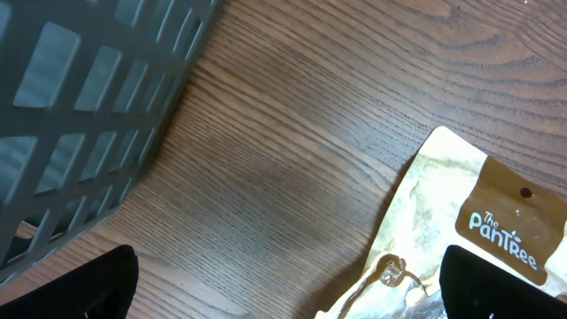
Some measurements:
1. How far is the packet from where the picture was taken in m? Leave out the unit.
0.20
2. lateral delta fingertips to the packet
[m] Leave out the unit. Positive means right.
0.13
